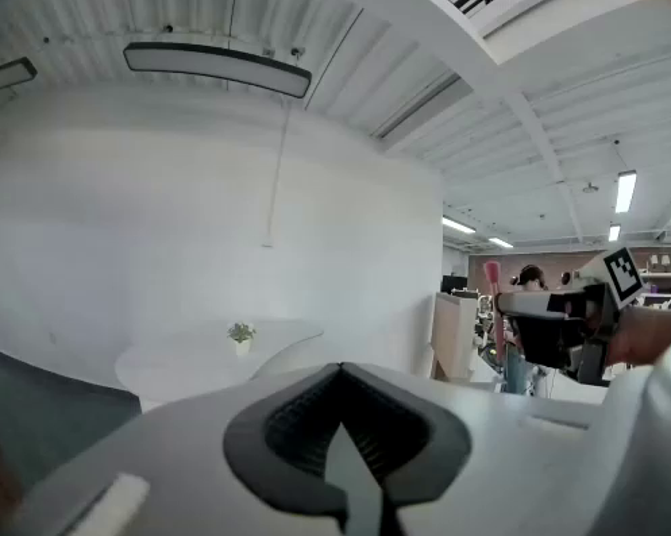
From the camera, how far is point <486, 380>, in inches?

48.7 inches

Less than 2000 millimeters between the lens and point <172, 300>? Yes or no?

yes

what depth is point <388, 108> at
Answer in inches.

60.7 inches

